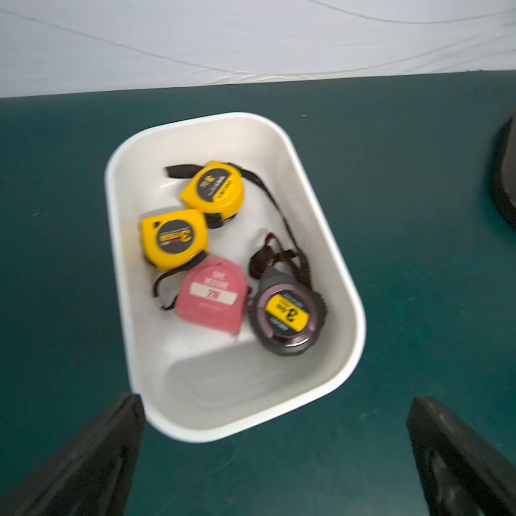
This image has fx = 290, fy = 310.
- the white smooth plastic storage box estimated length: 25 centimeters
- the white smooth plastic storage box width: 16 centimeters
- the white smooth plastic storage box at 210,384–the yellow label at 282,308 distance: 8 centimeters
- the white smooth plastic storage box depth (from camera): 24 centimeters
